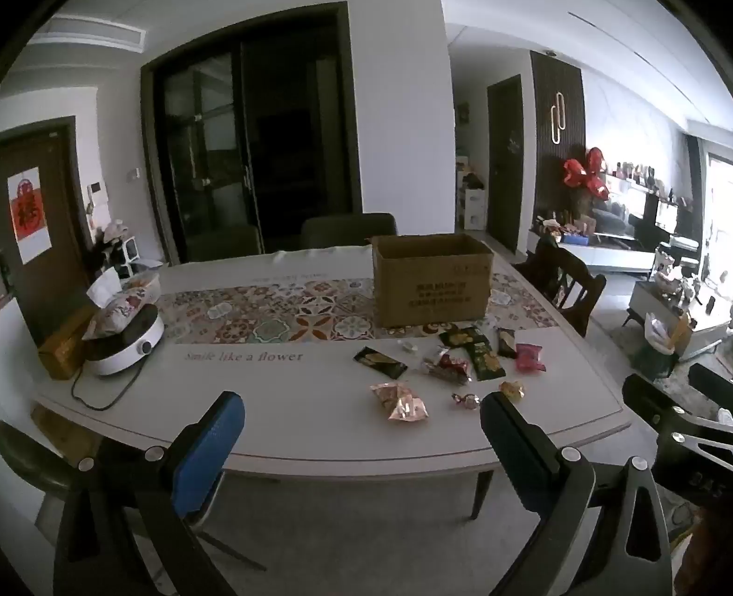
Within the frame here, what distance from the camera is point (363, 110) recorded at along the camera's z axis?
1.418 metres

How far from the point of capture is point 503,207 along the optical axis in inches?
122.59

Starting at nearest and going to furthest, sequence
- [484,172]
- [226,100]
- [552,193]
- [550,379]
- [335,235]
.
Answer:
[550,379]
[335,235]
[226,100]
[552,193]
[484,172]

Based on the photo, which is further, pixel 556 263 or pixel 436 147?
pixel 436 147

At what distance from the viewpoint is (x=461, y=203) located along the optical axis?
3739 millimetres

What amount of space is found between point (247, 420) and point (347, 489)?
2.400ft

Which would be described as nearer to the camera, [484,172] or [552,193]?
[552,193]

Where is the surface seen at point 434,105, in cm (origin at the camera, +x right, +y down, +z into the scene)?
(40.7, -116.2, 140.3)

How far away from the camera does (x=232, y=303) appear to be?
721mm

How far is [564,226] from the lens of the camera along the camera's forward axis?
7.257 feet

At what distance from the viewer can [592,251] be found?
2.158 metres

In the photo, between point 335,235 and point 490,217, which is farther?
point 490,217

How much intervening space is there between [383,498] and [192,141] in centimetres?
235.4

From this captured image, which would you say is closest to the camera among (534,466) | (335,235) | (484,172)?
(534,466)

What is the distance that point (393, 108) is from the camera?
1.416 metres

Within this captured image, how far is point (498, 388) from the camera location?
0.395 m

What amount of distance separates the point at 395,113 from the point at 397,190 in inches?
19.35

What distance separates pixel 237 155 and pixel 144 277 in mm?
1218

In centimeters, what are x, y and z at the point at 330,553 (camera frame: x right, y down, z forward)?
(-11.4, 83.0, 65.3)

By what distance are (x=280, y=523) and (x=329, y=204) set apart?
5.865ft

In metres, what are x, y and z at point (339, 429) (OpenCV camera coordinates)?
(-0.037, 0.182, 0.367)

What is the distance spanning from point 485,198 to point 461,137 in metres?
1.244

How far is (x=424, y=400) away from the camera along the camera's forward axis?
0.405m
